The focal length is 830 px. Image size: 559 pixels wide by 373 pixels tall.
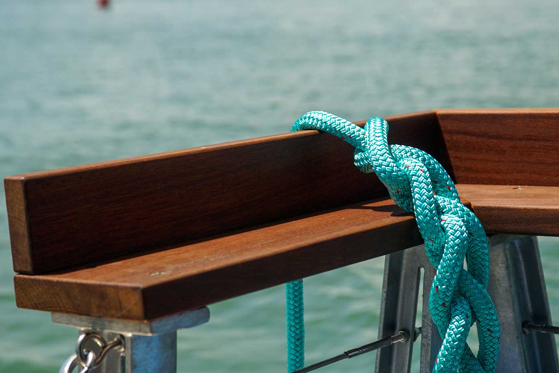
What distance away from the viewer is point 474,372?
3.74 ft

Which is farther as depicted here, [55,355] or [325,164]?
[55,355]

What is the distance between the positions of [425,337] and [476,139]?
1.23ft

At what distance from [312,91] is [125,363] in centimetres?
1249

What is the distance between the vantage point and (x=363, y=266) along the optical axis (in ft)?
17.1

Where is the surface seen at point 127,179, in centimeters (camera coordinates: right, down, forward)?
(-19, -1, 106)

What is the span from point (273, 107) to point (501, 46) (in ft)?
26.8

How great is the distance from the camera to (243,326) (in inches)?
183

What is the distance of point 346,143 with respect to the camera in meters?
1.34

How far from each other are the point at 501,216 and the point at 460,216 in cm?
10

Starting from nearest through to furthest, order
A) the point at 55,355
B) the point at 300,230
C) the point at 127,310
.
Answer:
1. the point at 127,310
2. the point at 300,230
3. the point at 55,355

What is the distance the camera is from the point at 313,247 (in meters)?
1.01

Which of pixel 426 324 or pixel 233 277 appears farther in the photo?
pixel 426 324

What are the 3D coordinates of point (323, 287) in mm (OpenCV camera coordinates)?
(262, 604, 4998)

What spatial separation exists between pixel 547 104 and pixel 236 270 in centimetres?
1073

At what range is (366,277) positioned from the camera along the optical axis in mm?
5066

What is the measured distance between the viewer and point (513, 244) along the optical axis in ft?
4.56

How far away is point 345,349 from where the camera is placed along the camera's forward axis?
4225 millimetres

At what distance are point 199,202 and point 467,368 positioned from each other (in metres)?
0.43

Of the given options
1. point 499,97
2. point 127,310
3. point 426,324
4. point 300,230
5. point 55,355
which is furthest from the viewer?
point 499,97

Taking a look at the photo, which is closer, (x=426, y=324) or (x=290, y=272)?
(x=290, y=272)

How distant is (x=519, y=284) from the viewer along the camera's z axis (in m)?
1.40

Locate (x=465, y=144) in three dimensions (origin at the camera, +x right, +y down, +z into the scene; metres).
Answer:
(0.34, -0.08, 1.51)
